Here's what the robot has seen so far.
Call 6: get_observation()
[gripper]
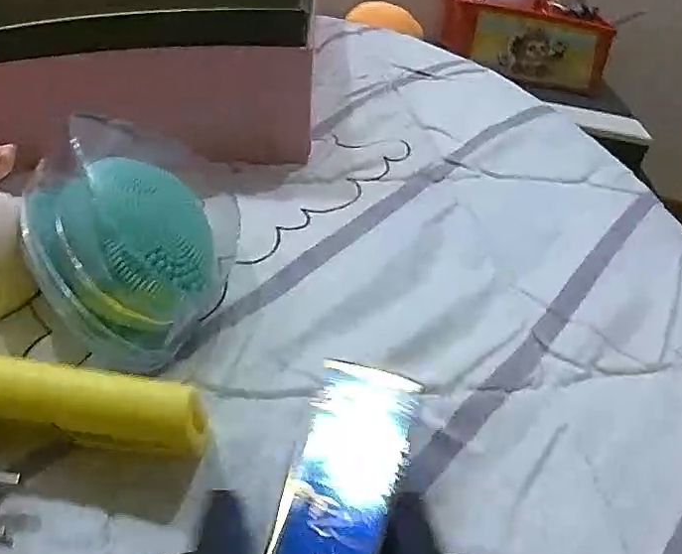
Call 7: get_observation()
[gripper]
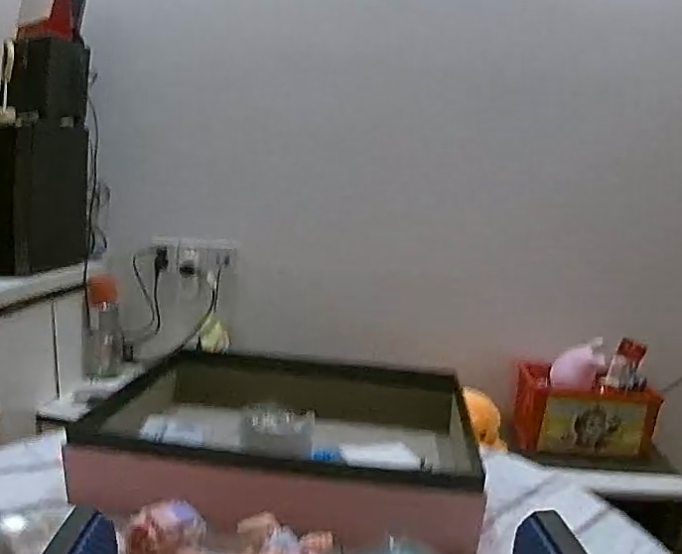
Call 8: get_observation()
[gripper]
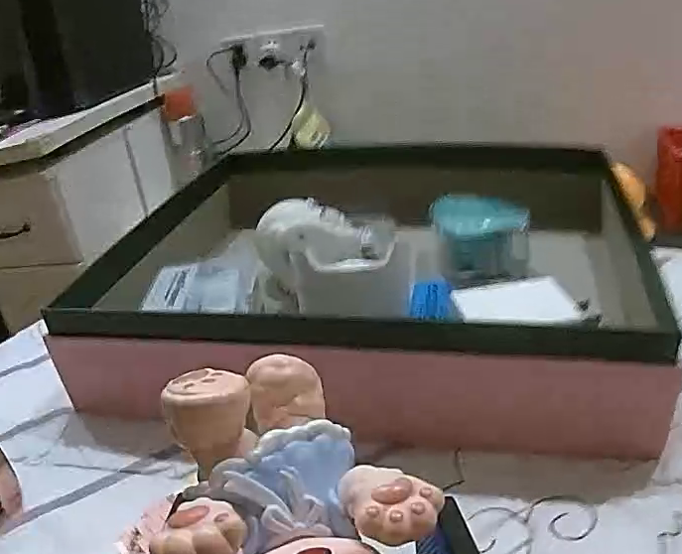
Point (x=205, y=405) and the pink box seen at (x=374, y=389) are 13.9cm apart.
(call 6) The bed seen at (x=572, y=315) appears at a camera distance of 16.9cm.
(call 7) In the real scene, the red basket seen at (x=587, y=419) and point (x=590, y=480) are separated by 16.1cm, point to point.
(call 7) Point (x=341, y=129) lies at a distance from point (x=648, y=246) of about 83.2cm.
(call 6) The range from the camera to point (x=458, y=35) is 113.5cm.
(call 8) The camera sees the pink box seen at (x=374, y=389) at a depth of 23.5cm.
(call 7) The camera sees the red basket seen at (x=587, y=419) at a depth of 127.9cm.
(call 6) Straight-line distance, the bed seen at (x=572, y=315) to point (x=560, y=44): 111.5cm.
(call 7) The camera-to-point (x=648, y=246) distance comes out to 143.6cm.
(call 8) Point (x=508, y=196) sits 41.2cm from the camera.
